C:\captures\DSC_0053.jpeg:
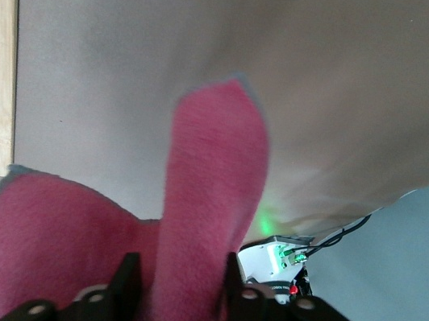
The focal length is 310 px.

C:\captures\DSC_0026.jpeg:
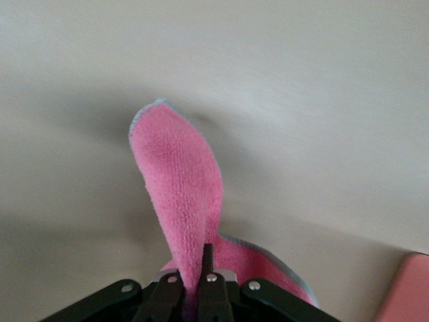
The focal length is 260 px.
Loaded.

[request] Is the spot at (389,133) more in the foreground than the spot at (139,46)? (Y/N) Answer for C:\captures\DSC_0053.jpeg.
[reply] N
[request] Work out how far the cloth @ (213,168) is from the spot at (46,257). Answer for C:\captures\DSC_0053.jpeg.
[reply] It comes to 0.09 m.
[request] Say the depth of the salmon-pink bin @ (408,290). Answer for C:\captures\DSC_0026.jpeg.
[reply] Somewhere near 0.23 m.
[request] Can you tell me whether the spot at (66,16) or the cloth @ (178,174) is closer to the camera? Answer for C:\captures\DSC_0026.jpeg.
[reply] The cloth @ (178,174) is closest.
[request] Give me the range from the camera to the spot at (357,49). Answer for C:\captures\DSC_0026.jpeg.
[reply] The camera is 0.21 m from the spot at (357,49).
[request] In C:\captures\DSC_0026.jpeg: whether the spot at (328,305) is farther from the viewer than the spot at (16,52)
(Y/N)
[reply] Y
